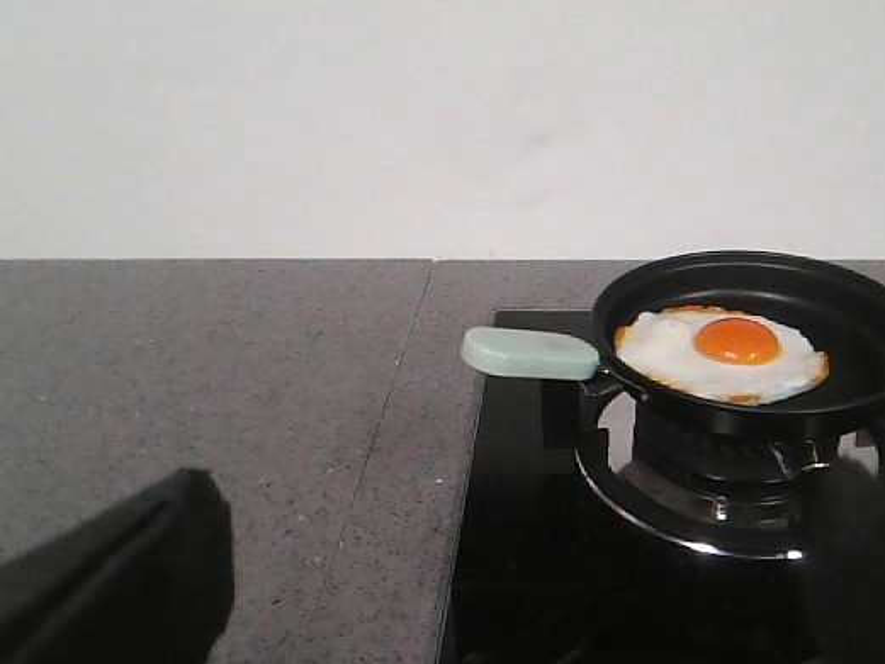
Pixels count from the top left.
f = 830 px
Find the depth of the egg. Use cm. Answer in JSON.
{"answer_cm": 42.3}

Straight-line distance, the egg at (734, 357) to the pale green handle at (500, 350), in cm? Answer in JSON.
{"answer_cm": 13.4}

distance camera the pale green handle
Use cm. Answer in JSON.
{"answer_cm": 35.5}

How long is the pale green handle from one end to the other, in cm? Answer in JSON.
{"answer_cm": 6.2}

